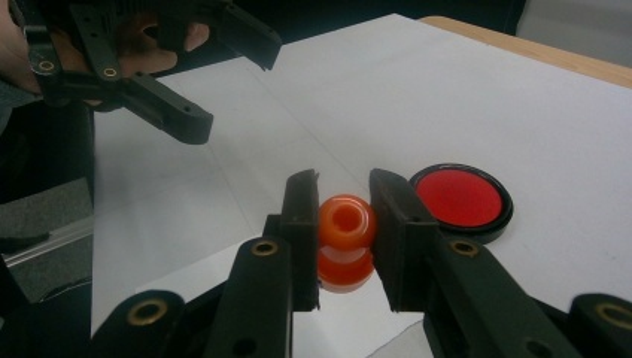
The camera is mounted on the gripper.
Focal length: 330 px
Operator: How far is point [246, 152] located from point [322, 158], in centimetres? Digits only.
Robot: 7.4
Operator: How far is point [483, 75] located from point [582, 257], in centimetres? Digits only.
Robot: 24.8
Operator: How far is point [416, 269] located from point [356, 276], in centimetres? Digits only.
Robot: 2.4
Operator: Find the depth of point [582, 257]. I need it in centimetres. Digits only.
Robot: 19.3
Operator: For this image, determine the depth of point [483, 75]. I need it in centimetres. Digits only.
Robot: 37.3
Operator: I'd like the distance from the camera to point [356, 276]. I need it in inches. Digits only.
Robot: 3.7
